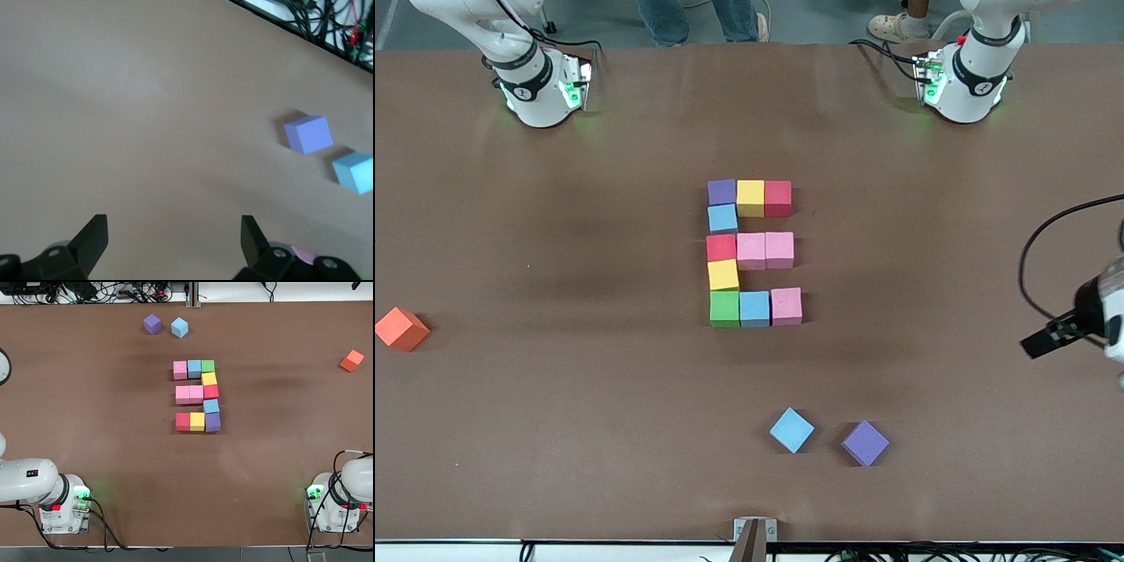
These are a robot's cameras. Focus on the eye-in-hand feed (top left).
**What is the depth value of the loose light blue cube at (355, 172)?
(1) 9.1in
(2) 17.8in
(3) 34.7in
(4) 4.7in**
(2) 17.8in

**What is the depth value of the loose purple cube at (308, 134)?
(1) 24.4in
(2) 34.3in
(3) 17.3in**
(3) 17.3in

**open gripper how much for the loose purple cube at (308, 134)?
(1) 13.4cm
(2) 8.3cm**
(2) 8.3cm

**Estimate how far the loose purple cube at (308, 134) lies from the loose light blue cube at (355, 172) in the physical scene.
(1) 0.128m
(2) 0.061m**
(1) 0.128m

